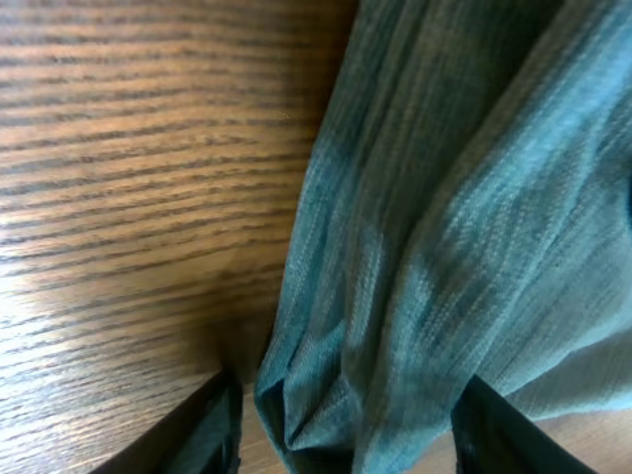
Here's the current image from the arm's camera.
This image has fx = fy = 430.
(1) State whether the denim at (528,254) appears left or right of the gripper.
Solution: right
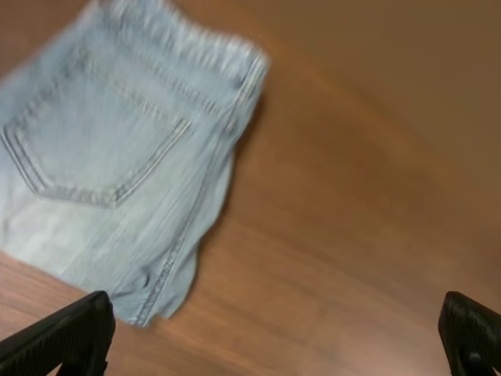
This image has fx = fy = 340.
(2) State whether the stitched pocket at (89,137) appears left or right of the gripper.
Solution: left
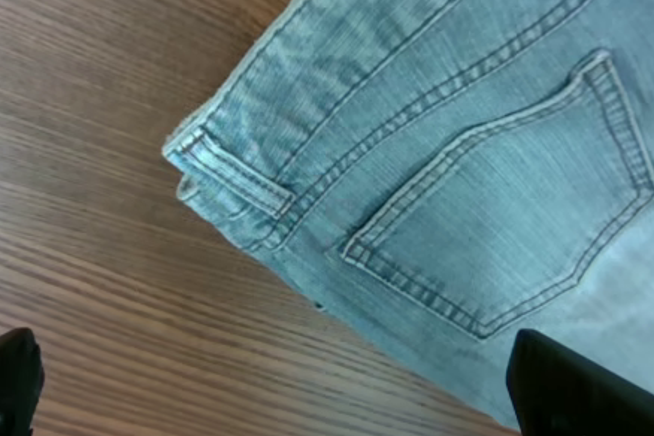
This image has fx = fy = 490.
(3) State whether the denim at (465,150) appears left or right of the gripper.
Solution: right
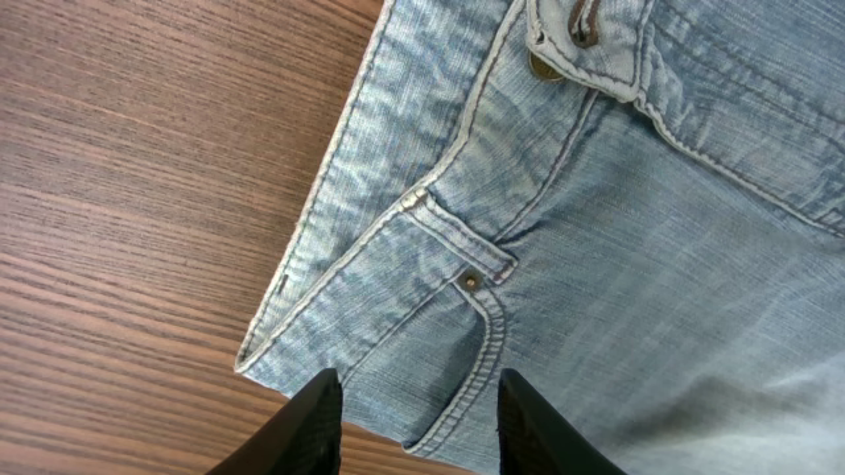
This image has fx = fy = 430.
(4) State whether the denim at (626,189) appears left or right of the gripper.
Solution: right
